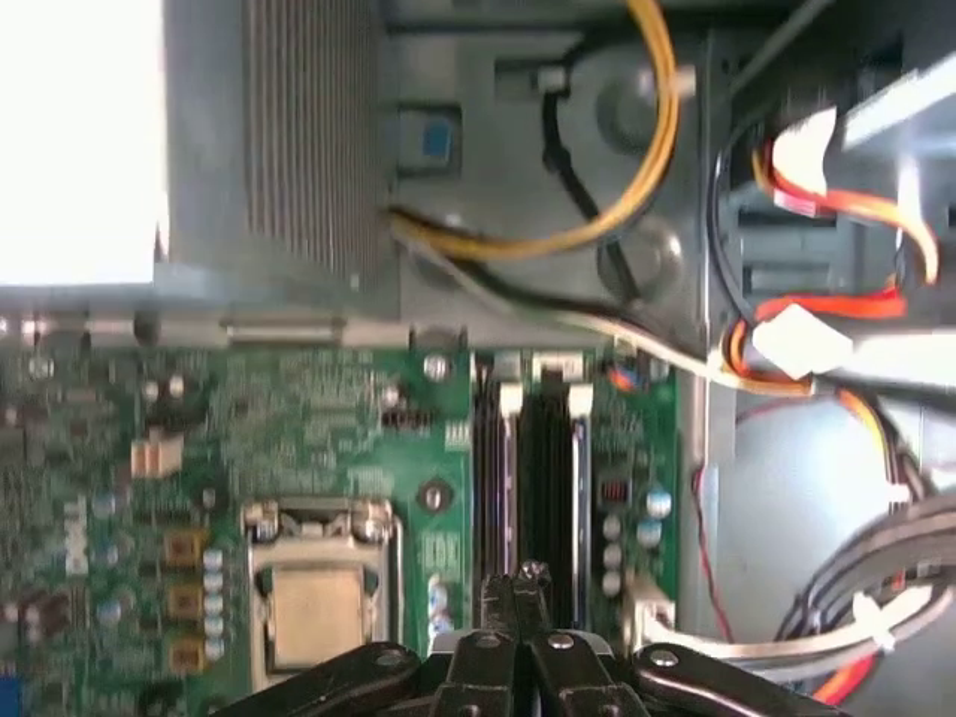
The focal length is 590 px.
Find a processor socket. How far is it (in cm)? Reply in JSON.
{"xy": [315, 599], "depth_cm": 19.5}
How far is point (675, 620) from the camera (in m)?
0.207
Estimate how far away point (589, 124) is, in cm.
20.5
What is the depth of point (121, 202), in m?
0.053
